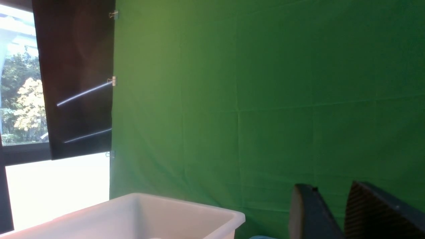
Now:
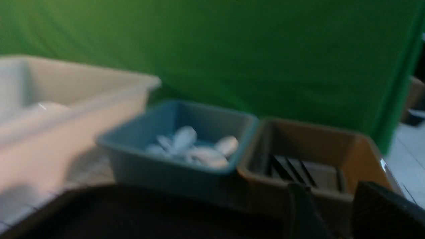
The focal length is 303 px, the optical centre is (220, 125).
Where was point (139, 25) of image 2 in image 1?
[226, 169]
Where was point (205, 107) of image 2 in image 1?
out of view
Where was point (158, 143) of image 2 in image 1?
out of view
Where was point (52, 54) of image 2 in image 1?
[157, 192]
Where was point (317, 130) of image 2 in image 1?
out of view
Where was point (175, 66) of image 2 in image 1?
[257, 203]
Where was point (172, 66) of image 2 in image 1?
[254, 203]
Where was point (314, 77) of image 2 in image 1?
hidden
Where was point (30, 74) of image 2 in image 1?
[140, 209]
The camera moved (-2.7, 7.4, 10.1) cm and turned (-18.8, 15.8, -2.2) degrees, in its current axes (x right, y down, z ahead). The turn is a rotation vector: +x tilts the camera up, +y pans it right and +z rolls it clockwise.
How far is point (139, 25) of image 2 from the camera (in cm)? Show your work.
Match in image 1: (226, 169)
Lens distortion: small
Corrected for the turn = (226, 169) rotated by (18.8, -15.8, 2.2) degrees = (140, 66)
Parallax in y = 66 - 25 = 41 px
Pixels from centre = 66 - 125 = -59 px
Depth = (focal length * move down - pixels from centre * move ahead) / parallax = (303 * 7.4 - (-59) * 10.1) / 41 = (2242.2 - (-595.9)) / 41 = 2838.1 / 41 = 69.2 cm
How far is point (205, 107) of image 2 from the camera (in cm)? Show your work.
Match in image 1: out of view, so can't triangulate
Depth ~ 71.0 cm
